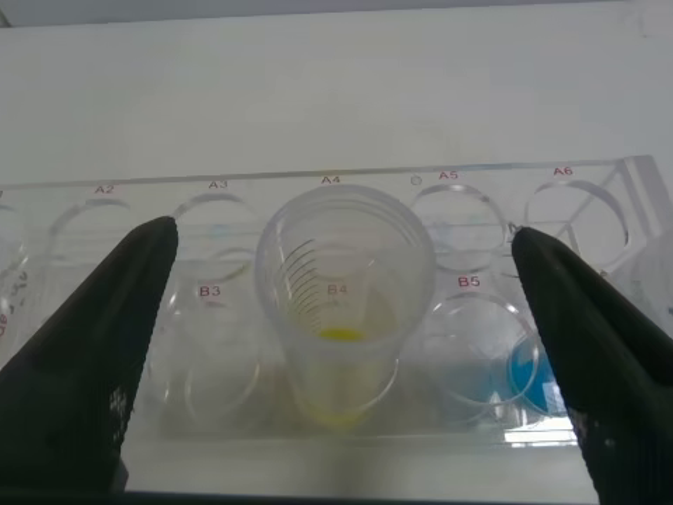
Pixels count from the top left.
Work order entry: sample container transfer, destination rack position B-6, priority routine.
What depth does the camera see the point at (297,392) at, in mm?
175

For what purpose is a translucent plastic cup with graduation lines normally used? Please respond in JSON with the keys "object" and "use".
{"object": "graduated plastic cup", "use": "holding and measuring liquids"}

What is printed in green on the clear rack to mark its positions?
Letter-number labels, but in red.

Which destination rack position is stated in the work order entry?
B-6

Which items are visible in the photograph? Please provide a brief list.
Plastic cup, clear rack, blue object, white surface, black gripper fingers.

